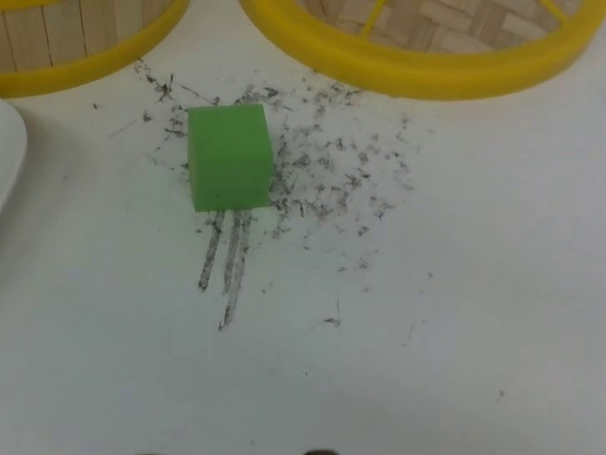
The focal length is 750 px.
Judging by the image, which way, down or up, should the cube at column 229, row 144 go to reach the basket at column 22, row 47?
Up
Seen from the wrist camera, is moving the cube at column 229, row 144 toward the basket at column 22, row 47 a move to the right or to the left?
Left
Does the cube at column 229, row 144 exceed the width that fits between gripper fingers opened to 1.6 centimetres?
Yes
